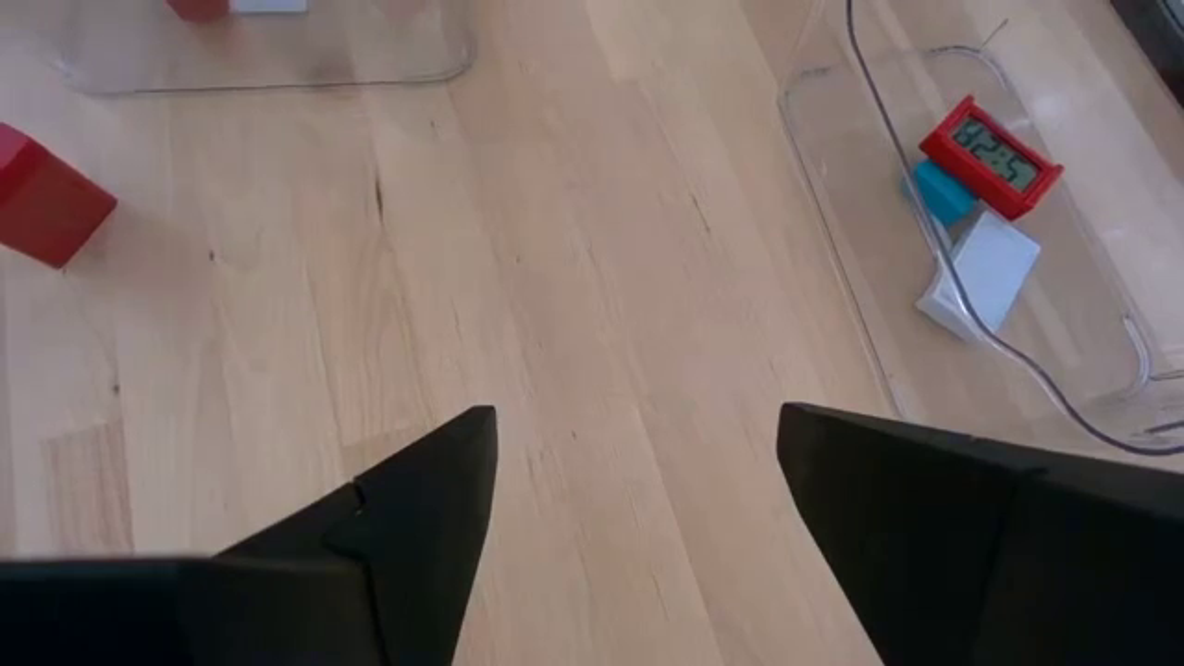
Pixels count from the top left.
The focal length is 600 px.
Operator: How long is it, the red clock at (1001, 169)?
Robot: Somewhere around 2.5 inches.
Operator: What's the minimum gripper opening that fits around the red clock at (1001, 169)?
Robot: Just about 1.4 inches.
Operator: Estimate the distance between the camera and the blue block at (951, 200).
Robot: About 12.7 inches from the camera.
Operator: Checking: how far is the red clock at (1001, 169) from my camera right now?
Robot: 12.2 inches from the camera.
